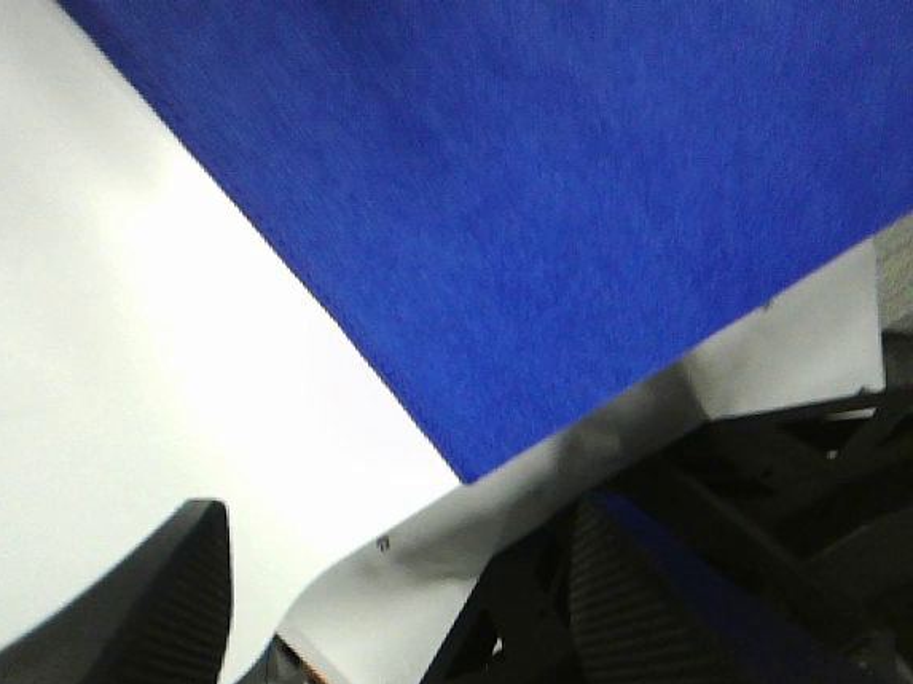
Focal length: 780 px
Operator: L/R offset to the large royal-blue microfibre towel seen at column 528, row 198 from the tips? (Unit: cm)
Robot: Right: 3.6 cm
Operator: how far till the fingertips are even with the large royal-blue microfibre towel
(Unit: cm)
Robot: Roughly 10.9 cm
